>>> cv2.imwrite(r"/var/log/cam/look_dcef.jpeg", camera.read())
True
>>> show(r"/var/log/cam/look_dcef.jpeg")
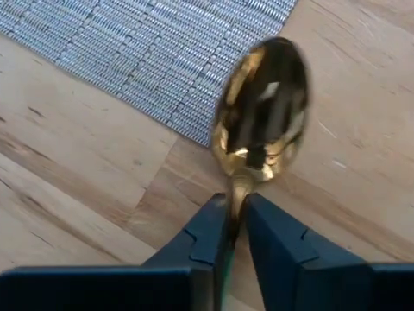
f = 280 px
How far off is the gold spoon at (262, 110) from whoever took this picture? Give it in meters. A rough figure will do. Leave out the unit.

0.09

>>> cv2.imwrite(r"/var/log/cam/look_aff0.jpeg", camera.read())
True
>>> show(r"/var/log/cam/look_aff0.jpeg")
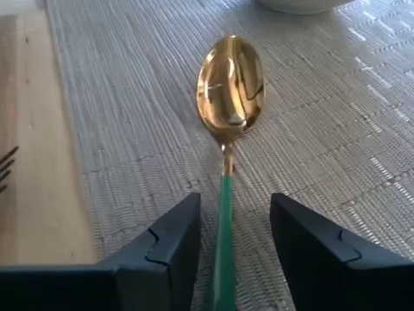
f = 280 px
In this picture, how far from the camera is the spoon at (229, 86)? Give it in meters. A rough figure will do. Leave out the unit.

0.13

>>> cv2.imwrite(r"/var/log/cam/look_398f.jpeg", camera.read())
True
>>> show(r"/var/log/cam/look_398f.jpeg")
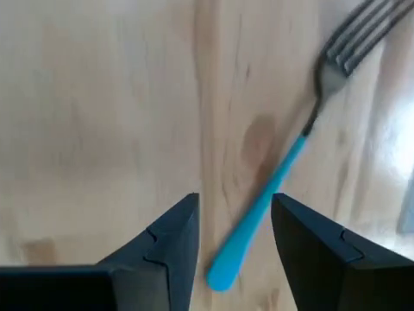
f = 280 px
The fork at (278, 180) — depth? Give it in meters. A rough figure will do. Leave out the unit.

0.14

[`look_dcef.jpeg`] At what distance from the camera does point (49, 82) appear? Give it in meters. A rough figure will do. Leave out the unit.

0.11

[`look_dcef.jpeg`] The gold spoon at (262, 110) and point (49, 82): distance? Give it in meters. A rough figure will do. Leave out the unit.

0.08

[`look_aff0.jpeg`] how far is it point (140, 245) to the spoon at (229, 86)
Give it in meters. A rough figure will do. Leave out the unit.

0.09

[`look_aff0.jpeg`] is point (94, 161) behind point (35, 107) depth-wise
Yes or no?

no

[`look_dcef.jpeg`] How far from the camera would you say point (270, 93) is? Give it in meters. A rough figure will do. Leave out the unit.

0.09

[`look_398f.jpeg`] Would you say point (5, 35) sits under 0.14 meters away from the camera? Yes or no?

yes

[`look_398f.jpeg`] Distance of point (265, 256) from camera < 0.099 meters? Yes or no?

no

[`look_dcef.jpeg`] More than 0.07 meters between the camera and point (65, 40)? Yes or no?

yes

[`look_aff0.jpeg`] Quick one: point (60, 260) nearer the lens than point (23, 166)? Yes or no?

yes

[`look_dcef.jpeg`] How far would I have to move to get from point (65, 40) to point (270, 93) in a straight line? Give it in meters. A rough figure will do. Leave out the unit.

0.08

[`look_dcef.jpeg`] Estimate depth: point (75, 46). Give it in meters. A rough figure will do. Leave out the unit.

0.11

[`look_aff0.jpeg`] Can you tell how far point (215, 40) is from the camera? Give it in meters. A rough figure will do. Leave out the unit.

0.19

